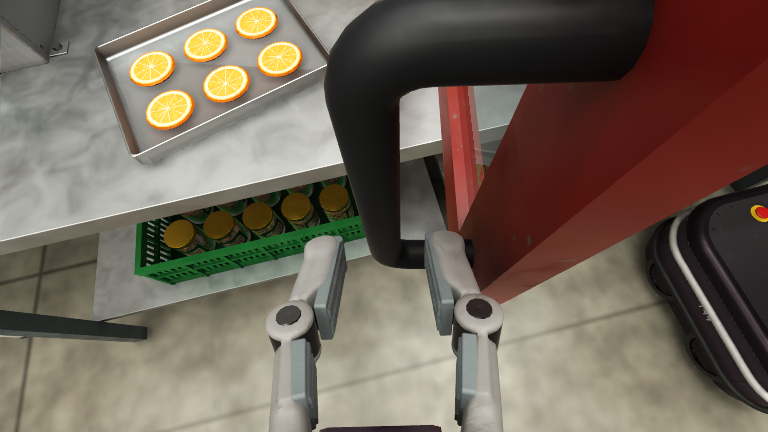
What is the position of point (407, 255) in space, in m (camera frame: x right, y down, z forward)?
(0.011, 0.018, 0.156)

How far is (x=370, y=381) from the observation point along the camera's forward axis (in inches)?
41.23

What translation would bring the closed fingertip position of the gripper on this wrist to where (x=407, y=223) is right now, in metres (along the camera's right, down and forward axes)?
(0.070, 0.004, 0.904)

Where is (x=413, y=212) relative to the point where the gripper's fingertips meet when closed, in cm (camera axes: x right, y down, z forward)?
(8.9, -2.9, 91.7)

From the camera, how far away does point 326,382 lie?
105.2 cm

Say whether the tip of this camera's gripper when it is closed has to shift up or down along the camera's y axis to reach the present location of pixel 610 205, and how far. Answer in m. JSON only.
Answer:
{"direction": "up", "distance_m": 0.020}

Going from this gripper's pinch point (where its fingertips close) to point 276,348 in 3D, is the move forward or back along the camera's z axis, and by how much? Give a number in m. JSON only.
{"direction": "back", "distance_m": 0.028}

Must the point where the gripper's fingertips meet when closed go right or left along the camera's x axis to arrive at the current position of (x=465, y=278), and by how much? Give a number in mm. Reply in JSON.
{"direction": "right", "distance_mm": 24}

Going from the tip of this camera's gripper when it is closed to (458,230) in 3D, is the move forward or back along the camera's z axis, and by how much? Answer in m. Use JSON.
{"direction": "forward", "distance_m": 0.077}

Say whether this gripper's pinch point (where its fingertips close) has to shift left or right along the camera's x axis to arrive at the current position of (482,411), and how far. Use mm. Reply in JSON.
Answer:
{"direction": "right", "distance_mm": 20}

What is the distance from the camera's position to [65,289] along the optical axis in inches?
47.38

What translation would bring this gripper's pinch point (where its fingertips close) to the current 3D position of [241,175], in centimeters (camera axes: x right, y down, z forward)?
(-16.3, -6.5, 27.3)

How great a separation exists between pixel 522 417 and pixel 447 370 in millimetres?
241

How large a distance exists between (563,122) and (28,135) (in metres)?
0.605

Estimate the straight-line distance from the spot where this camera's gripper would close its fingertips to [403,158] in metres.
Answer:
0.310

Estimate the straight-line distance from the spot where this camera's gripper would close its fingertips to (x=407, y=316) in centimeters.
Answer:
104.5

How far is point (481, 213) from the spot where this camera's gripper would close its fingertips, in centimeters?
4.9

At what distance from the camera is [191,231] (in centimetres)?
91.0

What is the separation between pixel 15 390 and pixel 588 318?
5.993ft

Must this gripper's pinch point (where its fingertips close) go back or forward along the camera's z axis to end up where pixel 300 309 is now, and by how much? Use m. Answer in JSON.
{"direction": "back", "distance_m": 0.025}
